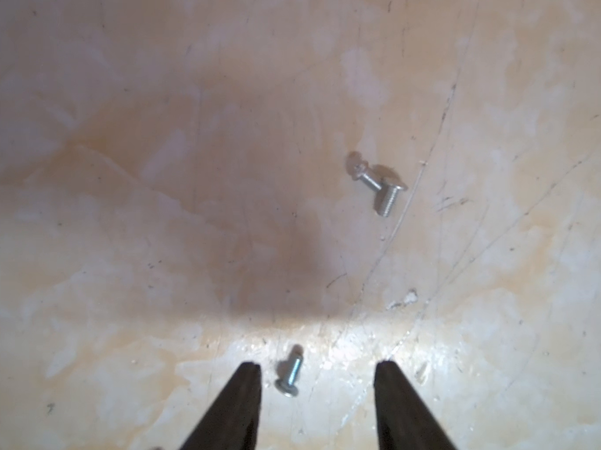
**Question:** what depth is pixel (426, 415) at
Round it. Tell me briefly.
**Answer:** Depth: 7 centimeters.

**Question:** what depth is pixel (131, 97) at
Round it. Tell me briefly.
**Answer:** Depth: 12 centimeters.

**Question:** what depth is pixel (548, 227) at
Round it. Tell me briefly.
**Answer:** Depth: 13 centimeters.

